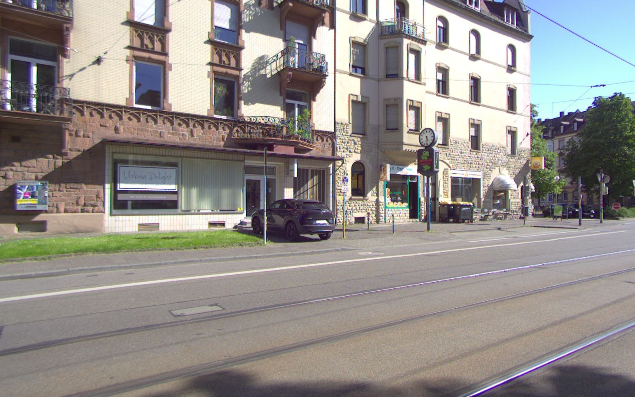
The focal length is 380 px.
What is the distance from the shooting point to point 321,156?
2124 cm

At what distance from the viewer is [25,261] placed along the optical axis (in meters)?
8.68

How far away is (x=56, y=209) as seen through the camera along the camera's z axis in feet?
47.1

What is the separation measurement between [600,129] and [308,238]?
44989mm

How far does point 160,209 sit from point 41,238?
5379mm

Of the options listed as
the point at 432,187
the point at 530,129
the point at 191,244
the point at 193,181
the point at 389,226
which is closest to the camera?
the point at 191,244

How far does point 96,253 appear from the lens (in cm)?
971

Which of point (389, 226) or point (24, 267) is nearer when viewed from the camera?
point (24, 267)

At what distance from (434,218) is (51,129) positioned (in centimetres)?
2128

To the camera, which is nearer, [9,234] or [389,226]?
[9,234]

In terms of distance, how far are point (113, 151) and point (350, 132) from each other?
1254 cm

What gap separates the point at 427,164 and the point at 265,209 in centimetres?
999

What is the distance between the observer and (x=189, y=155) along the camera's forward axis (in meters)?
17.3

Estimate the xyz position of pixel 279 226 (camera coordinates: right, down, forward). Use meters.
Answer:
(-1.48, 1.04, 14.83)

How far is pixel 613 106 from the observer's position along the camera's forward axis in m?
43.4

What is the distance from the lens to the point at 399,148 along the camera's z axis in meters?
23.6

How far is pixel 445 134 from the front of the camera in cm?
2746

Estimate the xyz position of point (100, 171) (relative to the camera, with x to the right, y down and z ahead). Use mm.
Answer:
(-8714, -1063, 15204)

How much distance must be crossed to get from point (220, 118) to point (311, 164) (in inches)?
224

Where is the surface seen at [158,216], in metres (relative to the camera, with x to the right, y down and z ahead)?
(-6.88, 0.77, 16.42)

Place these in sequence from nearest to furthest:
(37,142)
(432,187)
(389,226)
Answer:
1. (37,142)
2. (389,226)
3. (432,187)

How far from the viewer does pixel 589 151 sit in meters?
44.5

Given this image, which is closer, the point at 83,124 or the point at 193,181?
the point at 83,124
